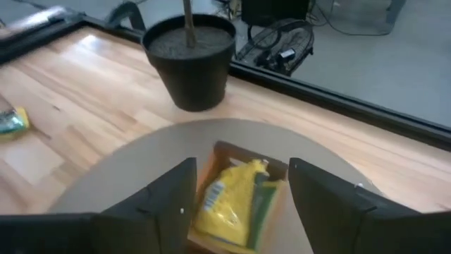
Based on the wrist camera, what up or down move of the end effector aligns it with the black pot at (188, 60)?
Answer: Up by 3.7 cm
